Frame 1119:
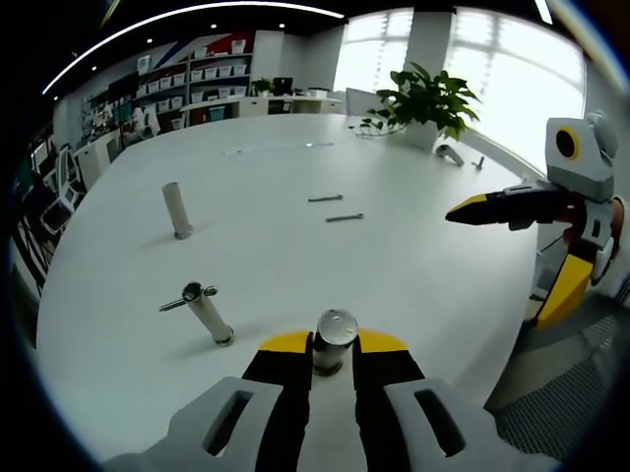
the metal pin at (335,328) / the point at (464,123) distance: 96 cm.
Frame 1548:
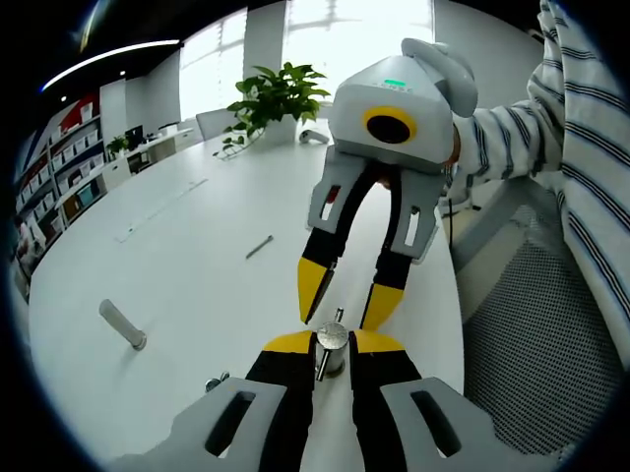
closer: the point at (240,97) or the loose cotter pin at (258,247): The loose cotter pin at (258,247).
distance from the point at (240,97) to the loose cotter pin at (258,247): 322 cm.
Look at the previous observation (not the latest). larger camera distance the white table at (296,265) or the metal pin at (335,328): The white table.
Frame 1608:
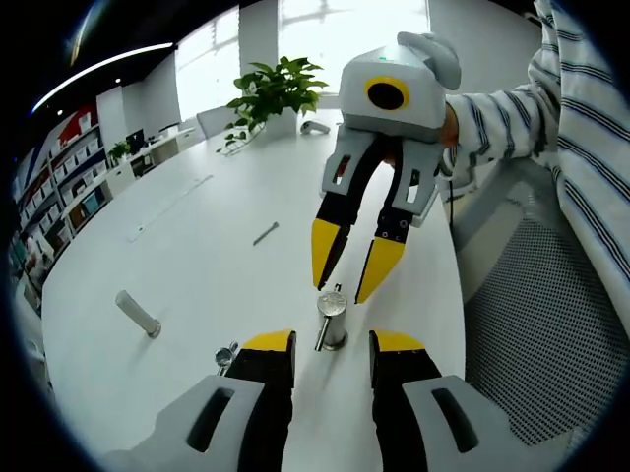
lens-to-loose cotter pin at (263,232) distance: 29 cm.
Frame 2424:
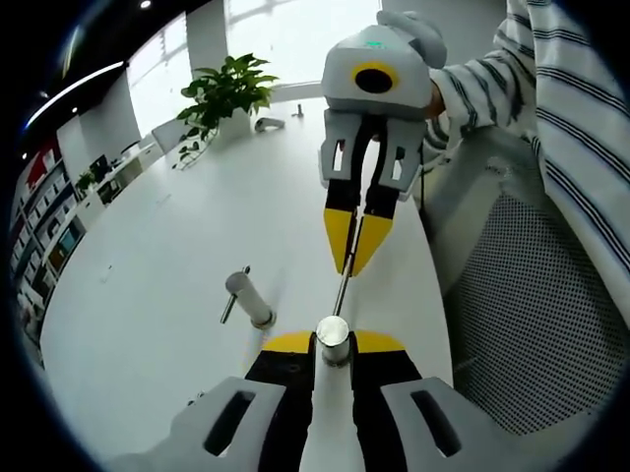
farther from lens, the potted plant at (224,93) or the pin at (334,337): The potted plant.
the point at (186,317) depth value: 19 cm.
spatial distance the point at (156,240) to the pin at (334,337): 38 cm.
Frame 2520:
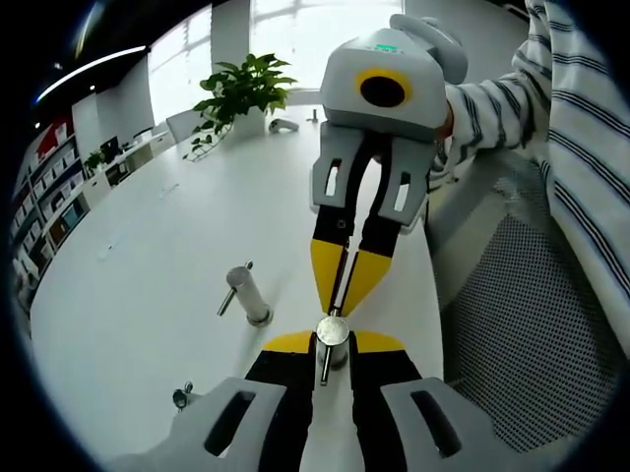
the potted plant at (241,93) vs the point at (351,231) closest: The point at (351,231).
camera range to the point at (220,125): 58 cm.
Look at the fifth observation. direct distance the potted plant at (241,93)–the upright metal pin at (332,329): 82 cm.
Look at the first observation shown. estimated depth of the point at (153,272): 16 cm.
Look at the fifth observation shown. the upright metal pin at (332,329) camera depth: 12 cm.
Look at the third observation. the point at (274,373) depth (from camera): 7 cm.
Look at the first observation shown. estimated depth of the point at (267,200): 28 cm.
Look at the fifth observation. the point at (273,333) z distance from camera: 17 cm.
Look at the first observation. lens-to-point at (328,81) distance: 350 cm.
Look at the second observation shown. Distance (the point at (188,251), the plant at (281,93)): 67 cm.
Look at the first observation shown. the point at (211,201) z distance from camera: 27 cm.
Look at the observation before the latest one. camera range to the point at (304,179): 38 cm.
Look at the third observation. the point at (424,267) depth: 23 cm.
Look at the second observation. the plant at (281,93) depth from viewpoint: 62 cm.
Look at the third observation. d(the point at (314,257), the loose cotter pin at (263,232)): 17 cm.
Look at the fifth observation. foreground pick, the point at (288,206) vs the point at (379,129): The point at (379,129).
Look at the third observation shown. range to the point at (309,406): 13 cm.
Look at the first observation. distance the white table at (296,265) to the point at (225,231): 10 cm.
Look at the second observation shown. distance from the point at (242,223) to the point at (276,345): 27 cm.
